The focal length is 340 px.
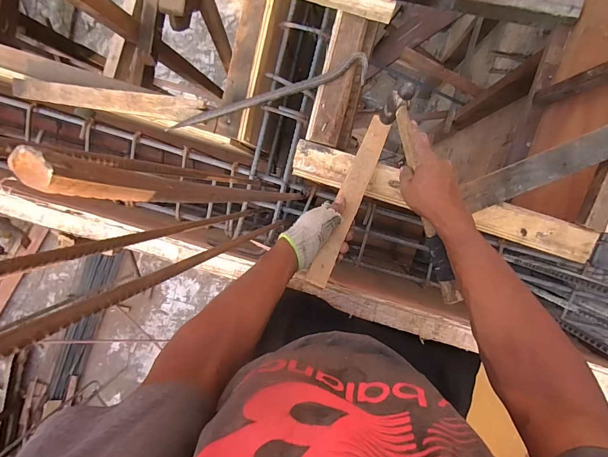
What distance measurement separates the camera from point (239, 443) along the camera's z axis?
8.45 inches

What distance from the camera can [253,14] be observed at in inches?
24.34

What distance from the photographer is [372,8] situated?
1.871 feet

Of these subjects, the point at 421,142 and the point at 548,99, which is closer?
the point at 421,142

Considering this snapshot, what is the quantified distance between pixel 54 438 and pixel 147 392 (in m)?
0.062

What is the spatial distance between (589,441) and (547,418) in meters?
0.035

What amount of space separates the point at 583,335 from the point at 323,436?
41.3cm

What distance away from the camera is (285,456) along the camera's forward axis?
0.207 m

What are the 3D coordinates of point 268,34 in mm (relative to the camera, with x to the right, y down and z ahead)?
(-62, -361, 641)

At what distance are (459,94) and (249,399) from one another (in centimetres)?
202.5

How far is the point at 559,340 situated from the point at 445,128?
6.091 ft

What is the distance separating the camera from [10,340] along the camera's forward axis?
147 millimetres

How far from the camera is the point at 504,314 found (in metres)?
0.338

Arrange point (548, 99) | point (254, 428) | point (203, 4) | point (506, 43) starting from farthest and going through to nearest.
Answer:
point (506, 43), point (203, 4), point (548, 99), point (254, 428)

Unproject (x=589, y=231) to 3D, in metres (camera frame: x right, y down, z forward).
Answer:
(0.550, 0.007, 0.597)

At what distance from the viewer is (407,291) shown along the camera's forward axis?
782mm

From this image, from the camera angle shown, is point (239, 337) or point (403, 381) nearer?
point (403, 381)

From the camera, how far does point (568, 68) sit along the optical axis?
0.819 m

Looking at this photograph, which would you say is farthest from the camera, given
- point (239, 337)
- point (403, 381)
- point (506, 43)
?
point (506, 43)

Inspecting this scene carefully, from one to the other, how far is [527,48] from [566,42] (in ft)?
2.609

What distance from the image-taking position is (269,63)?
2.229 feet

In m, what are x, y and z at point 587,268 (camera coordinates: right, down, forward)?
(0.583, 0.082, 0.638)

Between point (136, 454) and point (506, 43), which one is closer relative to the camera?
point (136, 454)
